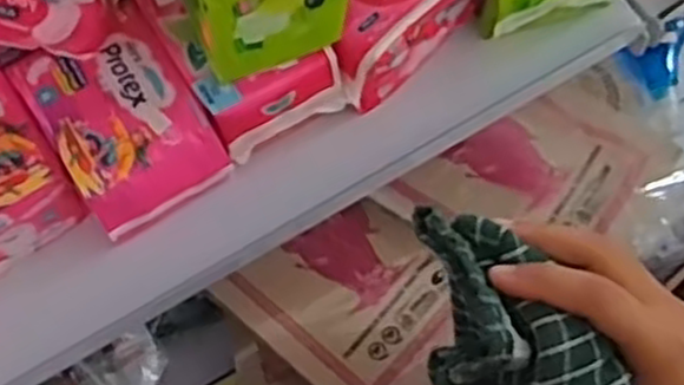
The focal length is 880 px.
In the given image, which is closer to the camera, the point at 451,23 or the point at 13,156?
the point at 13,156

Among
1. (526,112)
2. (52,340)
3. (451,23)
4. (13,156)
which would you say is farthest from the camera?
(526,112)

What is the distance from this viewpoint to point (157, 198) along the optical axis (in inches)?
22.07

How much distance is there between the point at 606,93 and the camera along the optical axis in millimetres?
1034

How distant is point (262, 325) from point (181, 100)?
0.364 metres

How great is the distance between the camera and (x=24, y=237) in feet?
1.863

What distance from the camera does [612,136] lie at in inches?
38.39

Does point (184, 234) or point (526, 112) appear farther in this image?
point (526, 112)

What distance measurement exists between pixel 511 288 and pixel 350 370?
0.511m

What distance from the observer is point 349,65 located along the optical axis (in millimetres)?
576

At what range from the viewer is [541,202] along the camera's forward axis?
90.8 centimetres

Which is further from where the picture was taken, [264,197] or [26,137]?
[264,197]

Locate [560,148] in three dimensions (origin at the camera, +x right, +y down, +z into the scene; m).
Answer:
(0.235, -0.047, 0.979)

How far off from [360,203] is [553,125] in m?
0.238

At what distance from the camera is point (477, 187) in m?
0.912

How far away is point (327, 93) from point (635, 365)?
0.283 m

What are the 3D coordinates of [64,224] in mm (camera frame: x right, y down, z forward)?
(-189, 22, 585)

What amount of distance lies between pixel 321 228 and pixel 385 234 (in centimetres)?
6.6

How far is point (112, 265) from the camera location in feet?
2.816

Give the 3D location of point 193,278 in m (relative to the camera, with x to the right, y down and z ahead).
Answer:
(-0.151, 0.087, 0.882)

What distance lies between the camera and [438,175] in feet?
2.985

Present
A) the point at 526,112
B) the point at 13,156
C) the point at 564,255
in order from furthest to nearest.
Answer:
the point at 526,112, the point at 13,156, the point at 564,255

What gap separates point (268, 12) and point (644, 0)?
0.311 m
